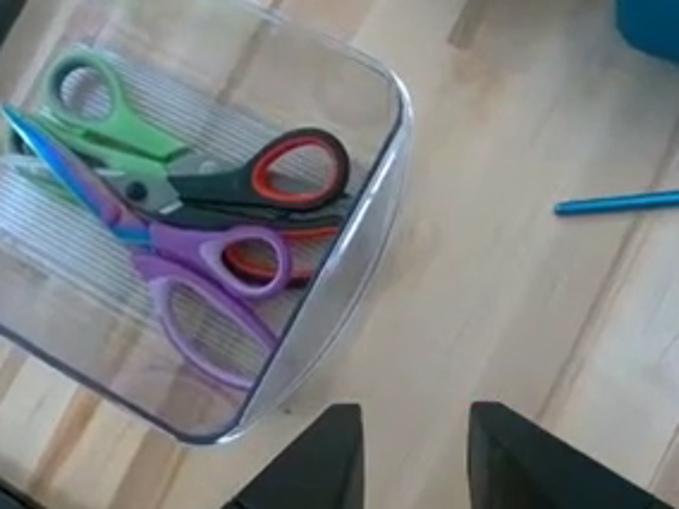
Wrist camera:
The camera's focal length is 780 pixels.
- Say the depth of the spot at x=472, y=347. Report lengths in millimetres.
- Roughly 361 millimetres
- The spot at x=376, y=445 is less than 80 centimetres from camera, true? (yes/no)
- Yes
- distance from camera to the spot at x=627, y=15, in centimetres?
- Roughly 35.5 centimetres
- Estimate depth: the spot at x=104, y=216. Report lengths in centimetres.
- Roughly 38.6 centimetres
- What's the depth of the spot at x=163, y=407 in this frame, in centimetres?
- Roughly 38.5 centimetres
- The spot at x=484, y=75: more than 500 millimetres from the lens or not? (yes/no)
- No
